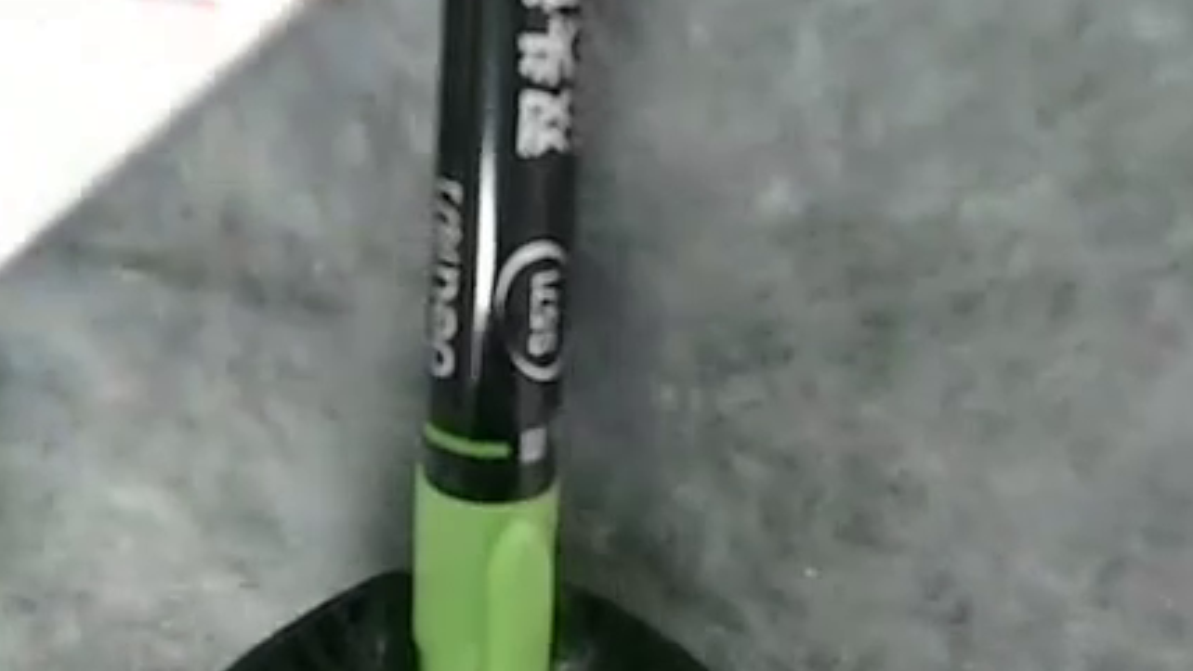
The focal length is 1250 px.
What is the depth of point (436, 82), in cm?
9.7
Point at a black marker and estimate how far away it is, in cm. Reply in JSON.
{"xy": [497, 146], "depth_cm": 9.2}
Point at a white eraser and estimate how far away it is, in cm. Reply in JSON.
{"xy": [9, 98], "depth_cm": 8.7}
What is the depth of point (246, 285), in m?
0.105
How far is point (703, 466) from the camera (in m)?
0.110
